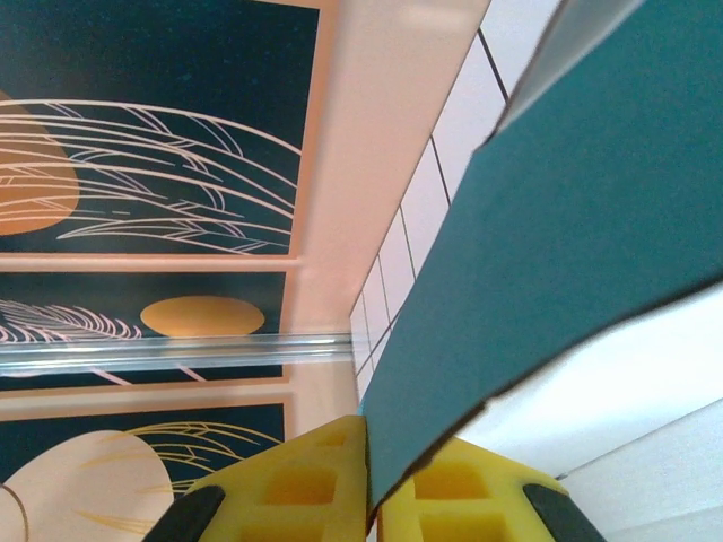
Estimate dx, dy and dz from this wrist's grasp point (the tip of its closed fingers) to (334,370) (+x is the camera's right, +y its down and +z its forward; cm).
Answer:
(-4.9, 13.5, 70.0)

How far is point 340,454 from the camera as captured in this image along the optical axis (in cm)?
7.3

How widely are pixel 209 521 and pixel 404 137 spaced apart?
37.7cm

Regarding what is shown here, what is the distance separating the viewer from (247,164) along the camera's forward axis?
1.327ft

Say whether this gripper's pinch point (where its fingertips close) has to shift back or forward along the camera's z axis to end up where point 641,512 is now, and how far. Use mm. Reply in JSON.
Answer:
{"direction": "forward", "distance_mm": 89}

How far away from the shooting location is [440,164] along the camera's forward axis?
378 mm

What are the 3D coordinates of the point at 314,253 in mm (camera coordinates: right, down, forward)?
(-58, -27, 552)

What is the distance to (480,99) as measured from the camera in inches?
12.12

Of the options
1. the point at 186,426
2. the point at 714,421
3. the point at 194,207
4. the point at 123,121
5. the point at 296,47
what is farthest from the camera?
the point at 186,426

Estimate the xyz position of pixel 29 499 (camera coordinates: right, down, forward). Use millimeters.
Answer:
(-467, 316, 624)

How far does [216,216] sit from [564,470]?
0.39 metres

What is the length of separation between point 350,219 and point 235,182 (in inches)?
5.30

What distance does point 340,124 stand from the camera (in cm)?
37.6

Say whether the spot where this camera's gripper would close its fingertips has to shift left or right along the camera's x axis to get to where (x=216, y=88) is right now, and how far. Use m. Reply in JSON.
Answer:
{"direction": "left", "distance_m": 0.110}

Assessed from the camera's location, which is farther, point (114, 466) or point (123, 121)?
point (114, 466)

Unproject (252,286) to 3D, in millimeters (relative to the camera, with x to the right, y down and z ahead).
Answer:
(-149, 14, 611)

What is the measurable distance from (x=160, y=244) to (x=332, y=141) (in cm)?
23.9

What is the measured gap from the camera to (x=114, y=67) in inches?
12.02

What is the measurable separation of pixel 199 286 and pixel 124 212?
171mm

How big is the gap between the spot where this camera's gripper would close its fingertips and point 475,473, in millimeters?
29

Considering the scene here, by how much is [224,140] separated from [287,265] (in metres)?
0.22

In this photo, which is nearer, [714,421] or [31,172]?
[714,421]

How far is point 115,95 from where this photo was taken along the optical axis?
0.33m

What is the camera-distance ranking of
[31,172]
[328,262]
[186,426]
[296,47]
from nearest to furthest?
[296,47], [31,172], [328,262], [186,426]

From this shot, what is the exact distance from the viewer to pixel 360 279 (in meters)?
0.63

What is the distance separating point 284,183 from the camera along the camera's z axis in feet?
1.42

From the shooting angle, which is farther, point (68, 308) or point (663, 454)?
point (68, 308)
